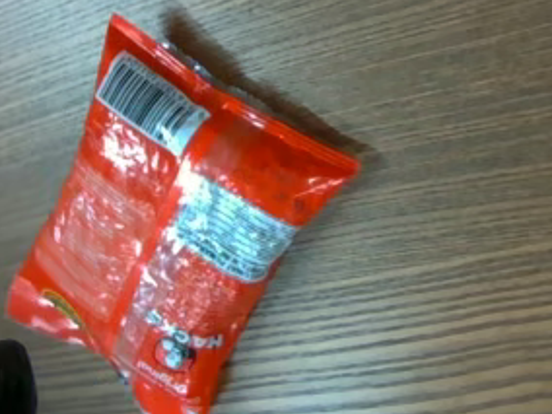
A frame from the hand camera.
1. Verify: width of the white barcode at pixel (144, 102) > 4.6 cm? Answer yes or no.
no
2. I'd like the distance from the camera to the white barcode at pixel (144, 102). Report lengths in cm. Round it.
24
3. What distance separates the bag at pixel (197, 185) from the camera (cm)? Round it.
24
